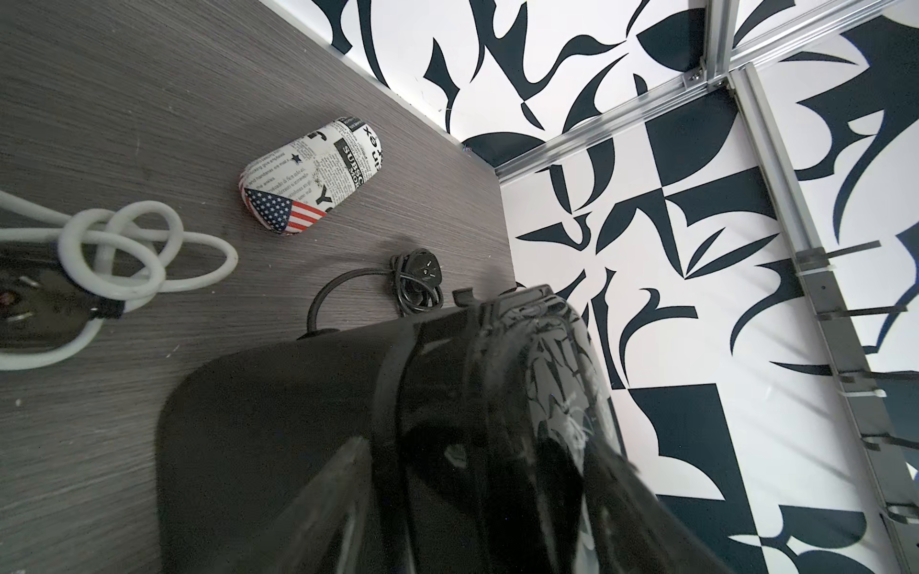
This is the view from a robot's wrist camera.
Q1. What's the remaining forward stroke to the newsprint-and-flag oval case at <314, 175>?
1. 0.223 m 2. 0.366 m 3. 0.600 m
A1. 1

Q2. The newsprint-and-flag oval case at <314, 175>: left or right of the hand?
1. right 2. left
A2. 2

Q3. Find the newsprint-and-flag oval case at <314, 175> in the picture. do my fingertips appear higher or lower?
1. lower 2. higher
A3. 1

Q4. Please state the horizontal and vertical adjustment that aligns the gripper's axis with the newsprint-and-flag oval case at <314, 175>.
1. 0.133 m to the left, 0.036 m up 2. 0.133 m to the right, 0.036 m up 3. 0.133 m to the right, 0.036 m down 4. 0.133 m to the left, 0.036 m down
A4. 1

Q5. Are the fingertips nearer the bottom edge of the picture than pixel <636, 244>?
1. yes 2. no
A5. 1

